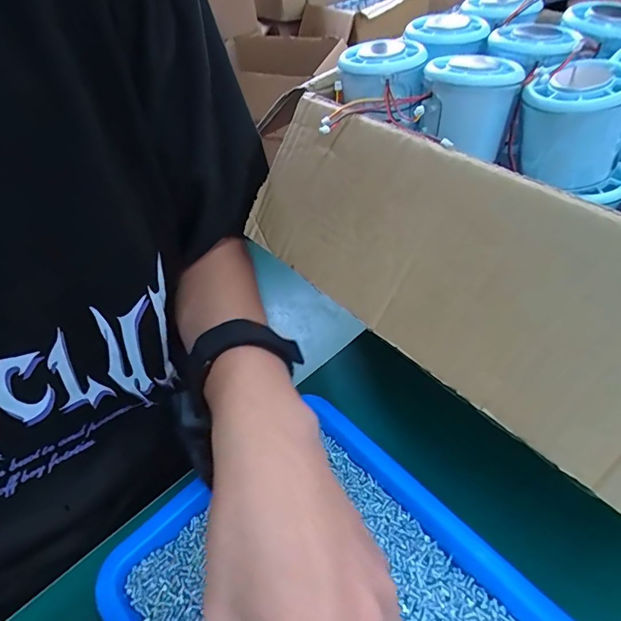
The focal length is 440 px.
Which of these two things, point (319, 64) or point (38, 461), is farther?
point (319, 64)

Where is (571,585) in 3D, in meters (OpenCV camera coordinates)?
(0.148, 0.156, 0.248)

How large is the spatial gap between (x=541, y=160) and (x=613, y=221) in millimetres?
121

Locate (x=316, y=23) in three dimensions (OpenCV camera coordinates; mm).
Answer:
(27, -1296, 1976)

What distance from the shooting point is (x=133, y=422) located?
324mm

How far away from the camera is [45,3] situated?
0.16m

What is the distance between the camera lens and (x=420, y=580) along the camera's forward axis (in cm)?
24.5

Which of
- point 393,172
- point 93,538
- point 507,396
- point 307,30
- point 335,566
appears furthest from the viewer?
point 307,30

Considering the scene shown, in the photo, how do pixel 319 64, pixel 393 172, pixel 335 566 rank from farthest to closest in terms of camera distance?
pixel 319 64, pixel 393 172, pixel 335 566

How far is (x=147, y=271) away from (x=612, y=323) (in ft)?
0.78

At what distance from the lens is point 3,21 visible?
0.16 metres

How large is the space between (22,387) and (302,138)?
0.23 metres

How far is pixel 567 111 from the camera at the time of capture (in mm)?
233

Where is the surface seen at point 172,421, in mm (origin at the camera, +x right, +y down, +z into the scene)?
(-108, 87, 344)

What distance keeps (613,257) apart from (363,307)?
119 mm

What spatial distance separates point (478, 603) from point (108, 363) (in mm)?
256

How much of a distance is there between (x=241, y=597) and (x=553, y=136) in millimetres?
280

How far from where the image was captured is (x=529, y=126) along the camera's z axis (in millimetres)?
259

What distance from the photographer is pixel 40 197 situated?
0.642ft

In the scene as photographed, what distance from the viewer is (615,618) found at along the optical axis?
232 millimetres

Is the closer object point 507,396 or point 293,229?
point 507,396

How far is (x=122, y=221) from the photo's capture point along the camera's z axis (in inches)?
9.17

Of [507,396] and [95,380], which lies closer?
[507,396]
